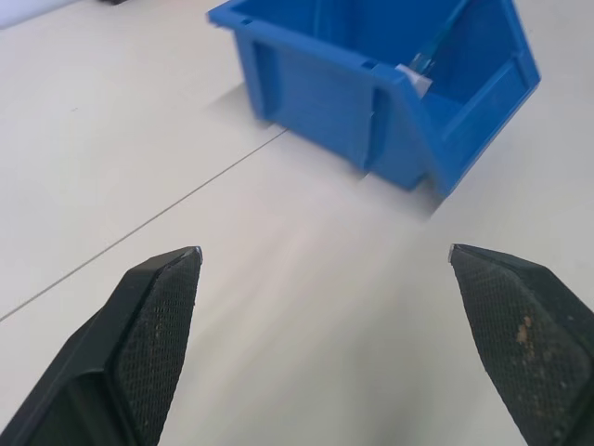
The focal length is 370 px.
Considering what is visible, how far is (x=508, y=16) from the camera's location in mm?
215

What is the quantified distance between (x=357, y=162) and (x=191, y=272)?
159mm

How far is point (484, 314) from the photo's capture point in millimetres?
85

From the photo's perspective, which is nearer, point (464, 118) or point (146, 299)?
point (146, 299)

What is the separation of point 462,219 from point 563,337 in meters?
0.164

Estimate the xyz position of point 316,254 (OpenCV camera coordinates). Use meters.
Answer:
(0.011, 0.017, 0.211)

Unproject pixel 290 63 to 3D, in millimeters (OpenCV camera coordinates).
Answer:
(-4, -98, 222)

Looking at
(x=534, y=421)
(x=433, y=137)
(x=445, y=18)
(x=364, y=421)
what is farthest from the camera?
(x=445, y=18)

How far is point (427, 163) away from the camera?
192mm

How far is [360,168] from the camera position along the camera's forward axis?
9.14 inches

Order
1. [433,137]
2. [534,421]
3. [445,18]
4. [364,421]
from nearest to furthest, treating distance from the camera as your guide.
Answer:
[534,421], [364,421], [433,137], [445,18]

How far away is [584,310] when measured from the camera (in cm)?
6.3

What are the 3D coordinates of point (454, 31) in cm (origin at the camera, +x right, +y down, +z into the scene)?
(10.5, -13.0, 24.2)

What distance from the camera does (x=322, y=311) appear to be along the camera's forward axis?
0.617ft

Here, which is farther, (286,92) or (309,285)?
(286,92)

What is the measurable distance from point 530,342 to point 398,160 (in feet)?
0.502

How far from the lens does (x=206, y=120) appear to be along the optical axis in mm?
300

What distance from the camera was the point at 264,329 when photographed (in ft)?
0.610

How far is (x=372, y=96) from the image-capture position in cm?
18.6

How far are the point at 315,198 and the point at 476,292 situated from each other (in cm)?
15.6

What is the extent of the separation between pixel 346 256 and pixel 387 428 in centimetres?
9.0

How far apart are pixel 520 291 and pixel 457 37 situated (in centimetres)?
23.0

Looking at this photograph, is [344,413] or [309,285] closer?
[344,413]
